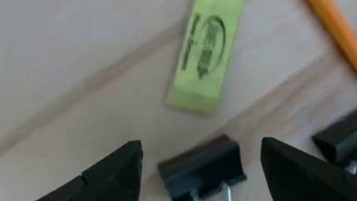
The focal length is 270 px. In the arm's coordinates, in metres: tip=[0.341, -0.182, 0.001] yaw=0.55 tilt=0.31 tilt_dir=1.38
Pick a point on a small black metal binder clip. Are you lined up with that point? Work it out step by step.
Small black metal binder clip: pixel (203, 173)
Going straight down, the gripper lands at: (200, 147)
Gap right in the image ≈ 0.000 m
Gap up in the image ≈ -0.009 m
Image right, in the arm's axes = (cos(yaw), sin(yaw)) = (cos(0.55), sin(0.55)) = (0.853, 0.523)
Image up, in the arm's axes = (-sin(yaw), cos(yaw)) = (-0.523, 0.853)
Move = gap right × image right + gap up × image up = 0.000 × (0.853, 0.523) + (-0.009) × (-0.523, 0.853) = (0.005, -0.008) m
Target = tip + move = (0.341, -0.182) + (0.005, -0.008) = (0.346, -0.190) m
Distance to move = √(0.005² + (-0.008)²) = 0.009 m
Lined up (within 0.02 m)? 0.009 < 0.02, so yes
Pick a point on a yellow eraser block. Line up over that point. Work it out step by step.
Yellow eraser block: pixel (204, 48)
Going straight down, the gripper lands at: (200, 147)
Gap right in the image ≈ 0.001 m
Gap up in the image ≈ 0.040 m
Image right, in the arm's axes = (cos(yaw), sin(yaw)) = (cos(0.55), sin(0.55)) = (0.853, 0.523)
Image up, in the arm's axes = (-sin(yaw), cos(yaw)) = (-0.523, 0.853)
Move = gap right × image right + gap up × image up = 0.001 × (0.853, 0.523) + 0.040 × (-0.523, 0.853) = (-0.020, 0.035) m
Target = tip + move = (0.341, -0.182) + (-0.020, 0.035) = (0.321, -0.147) m
Distance to move = √((-0.020)² + 0.035²) = 0.040 m
Already lined up (within 0.02 m)? 0.040 ≥ 0.02, so no
